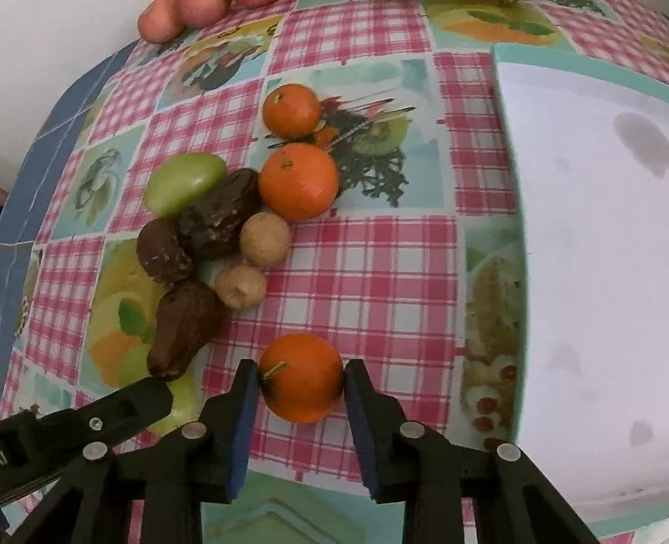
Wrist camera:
Measure how far point (578, 338) and point (163, 386) are from each other. I need it in centimeters. A rough figure will do. Digits only.

18

Measure how far point (229, 162) and point (433, 466) are from each other. I need it in centimeters. A rough figure will do. Digits only.

20

Measure how far point (399, 265) and point (340, 248) are from each other. I need it in centimeters. A rough figure will do. Digits only.

3

At what distance from the camera does point (163, 386) appear in centimeters? A rough figure will do. Digits only.

12

Depth to point (433, 466), please. I need it in centimeters. A rough figure will do. Digits only.

6

Under 9.3 cm from the camera, point (477, 50)?

no

Depth-wise, how much farther is point (229, 162) than point (399, 265) in centimeters? A rough figure will do. Digits only.

5

